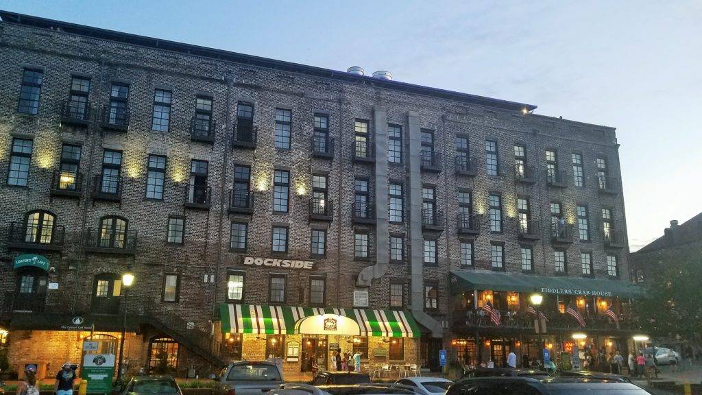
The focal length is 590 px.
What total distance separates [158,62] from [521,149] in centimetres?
2498

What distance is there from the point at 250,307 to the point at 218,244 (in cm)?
389

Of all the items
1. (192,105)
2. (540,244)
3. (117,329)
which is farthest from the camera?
(540,244)

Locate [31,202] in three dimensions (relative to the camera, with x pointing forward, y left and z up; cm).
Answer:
(2980, 1615, -26)

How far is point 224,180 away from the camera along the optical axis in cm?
3338

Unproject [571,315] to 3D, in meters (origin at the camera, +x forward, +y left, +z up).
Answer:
(36.25, -13.54, -7.22)

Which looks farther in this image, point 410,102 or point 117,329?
point 410,102

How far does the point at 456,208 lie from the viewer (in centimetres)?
3856

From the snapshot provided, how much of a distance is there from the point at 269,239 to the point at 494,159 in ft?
56.4

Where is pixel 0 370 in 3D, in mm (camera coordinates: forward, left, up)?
(27281, 16208, -8001)

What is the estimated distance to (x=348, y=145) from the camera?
3678 centimetres

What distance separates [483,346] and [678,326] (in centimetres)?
1342

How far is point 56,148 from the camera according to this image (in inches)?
1213

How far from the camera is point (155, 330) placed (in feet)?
98.1

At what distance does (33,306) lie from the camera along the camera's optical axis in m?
28.6

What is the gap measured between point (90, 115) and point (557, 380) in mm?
29476

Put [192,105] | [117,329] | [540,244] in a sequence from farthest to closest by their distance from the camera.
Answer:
[540,244]
[192,105]
[117,329]

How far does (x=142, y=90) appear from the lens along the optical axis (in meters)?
33.0

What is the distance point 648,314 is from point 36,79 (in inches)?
1283

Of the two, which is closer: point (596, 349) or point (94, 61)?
point (94, 61)

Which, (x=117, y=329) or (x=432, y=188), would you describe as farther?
(x=432, y=188)

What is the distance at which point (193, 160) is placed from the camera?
109ft

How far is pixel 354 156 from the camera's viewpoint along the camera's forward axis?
1432 inches
